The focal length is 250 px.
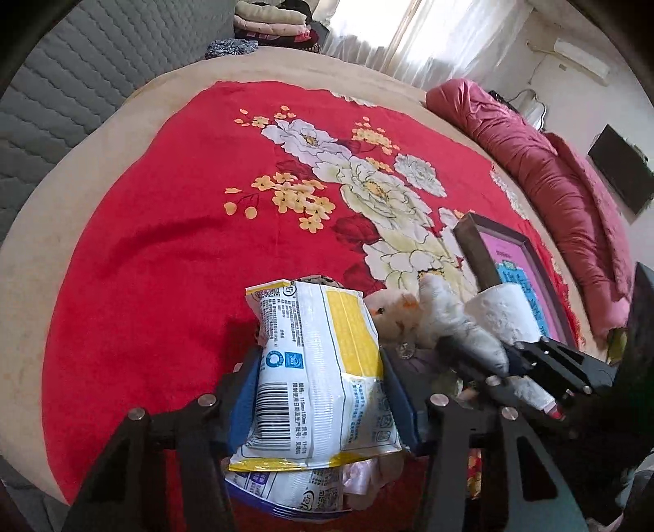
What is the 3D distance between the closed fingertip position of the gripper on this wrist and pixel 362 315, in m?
0.03

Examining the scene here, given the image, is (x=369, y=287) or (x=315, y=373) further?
(x=369, y=287)

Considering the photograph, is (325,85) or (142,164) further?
(325,85)

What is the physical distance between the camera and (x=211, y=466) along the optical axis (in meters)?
0.05

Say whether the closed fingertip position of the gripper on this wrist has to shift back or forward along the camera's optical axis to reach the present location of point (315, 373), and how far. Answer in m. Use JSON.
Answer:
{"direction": "back", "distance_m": 0.032}

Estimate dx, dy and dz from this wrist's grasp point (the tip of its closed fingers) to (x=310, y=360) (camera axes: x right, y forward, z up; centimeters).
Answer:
(-0.5, -2.7, 0.3)

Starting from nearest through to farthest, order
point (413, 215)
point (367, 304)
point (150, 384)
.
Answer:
1. point (150, 384)
2. point (367, 304)
3. point (413, 215)

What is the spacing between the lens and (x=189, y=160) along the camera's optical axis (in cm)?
24.3

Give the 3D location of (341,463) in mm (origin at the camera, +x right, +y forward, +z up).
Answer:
(7, 88, -75)

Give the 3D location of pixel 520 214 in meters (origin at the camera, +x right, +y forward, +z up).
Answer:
(0.545, 0.518, 0.198)

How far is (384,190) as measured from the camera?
334mm

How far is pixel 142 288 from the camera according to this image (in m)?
0.16

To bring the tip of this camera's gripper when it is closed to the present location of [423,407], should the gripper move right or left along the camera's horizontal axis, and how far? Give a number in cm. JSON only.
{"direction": "right", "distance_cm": 3.4}

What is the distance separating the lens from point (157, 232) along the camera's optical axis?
0.18 m

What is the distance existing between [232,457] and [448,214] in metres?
0.40

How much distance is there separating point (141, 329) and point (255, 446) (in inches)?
5.08

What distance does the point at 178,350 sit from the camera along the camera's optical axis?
0.488 feet

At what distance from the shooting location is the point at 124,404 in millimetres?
114

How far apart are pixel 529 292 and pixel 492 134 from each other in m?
0.86

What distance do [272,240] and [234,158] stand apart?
0.462 feet

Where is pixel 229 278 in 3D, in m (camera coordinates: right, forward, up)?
(-0.075, 0.189, 0.006)

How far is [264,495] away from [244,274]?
0.16m

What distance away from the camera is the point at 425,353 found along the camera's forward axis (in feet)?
0.51

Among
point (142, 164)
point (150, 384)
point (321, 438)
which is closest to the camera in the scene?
point (321, 438)

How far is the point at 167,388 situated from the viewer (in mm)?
133

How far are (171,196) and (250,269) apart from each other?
11.9cm

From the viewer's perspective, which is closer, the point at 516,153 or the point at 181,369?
the point at 181,369
